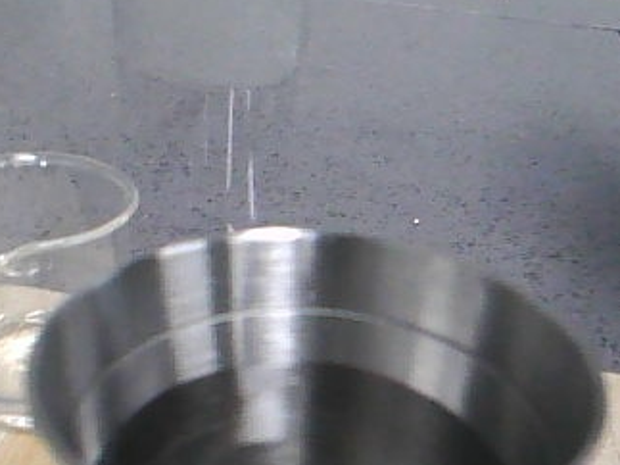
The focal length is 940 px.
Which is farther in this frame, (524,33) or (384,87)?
(524,33)

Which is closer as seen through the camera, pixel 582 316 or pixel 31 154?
pixel 582 316

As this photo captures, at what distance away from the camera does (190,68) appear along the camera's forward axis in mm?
556

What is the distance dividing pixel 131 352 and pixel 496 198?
367 millimetres

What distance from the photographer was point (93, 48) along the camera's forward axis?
22.29 inches

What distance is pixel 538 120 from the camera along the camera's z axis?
0.54 meters

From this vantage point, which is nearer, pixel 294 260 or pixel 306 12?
pixel 294 260

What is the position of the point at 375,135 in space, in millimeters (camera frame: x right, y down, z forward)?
(34, -51, 495)

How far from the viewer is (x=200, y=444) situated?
9.9 cm

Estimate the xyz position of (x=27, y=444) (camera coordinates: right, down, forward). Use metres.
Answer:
(-0.073, 0.055, 0.244)

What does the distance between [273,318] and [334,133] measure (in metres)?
0.40

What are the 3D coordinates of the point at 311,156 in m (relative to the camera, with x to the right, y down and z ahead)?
(0.001, -0.037, 0.462)

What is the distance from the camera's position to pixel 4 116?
467 millimetres

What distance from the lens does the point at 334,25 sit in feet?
2.16

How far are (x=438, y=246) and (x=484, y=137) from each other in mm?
132

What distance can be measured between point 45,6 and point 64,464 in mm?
601

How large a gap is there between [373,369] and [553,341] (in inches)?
0.87

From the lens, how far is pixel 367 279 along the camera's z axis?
0.10m

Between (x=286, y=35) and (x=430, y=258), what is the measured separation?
1.813ft

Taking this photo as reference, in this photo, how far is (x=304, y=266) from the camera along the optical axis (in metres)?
0.10

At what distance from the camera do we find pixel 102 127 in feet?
1.53

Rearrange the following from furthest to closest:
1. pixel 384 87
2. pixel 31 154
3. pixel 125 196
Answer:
pixel 384 87 > pixel 31 154 > pixel 125 196

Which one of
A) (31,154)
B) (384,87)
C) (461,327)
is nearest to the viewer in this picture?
(461,327)
